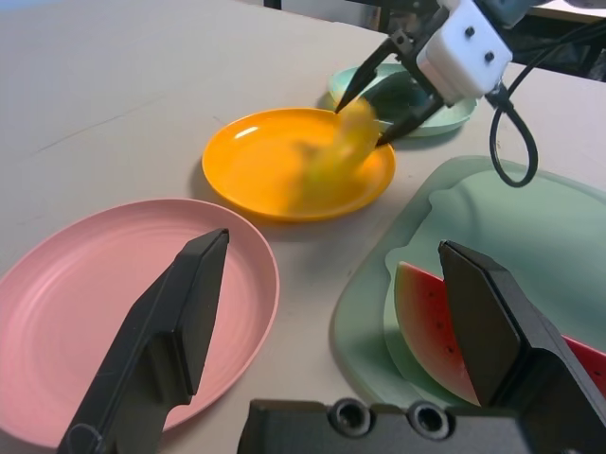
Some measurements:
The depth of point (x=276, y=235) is 33.5cm.
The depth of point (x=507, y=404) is 8.6cm.
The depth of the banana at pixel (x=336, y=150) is 39.1cm.
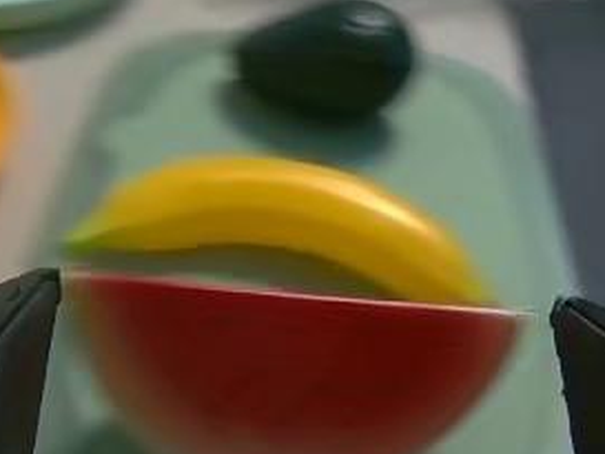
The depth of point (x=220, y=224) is 34.4cm.
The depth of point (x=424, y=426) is 24.8cm.
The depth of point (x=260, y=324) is 23.8cm.
